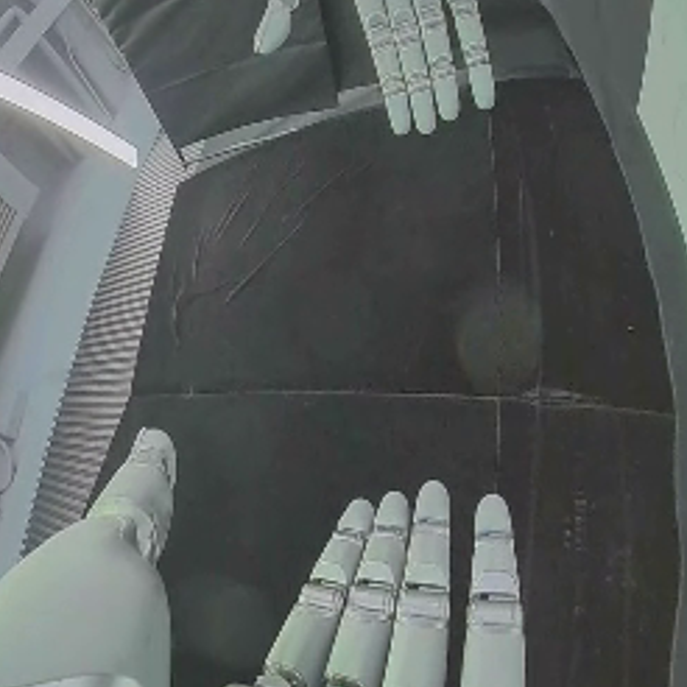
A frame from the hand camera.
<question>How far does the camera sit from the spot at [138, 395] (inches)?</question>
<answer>roughly 41.3 inches</answer>
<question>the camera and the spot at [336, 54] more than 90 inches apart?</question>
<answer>nope</answer>
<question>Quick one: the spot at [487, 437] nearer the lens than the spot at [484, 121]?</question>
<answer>yep</answer>
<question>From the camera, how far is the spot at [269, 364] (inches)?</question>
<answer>roughly 37.3 inches</answer>
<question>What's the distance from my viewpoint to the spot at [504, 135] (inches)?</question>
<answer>roughly 41.7 inches</answer>
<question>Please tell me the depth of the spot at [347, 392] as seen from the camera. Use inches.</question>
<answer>roughly 33.8 inches</answer>
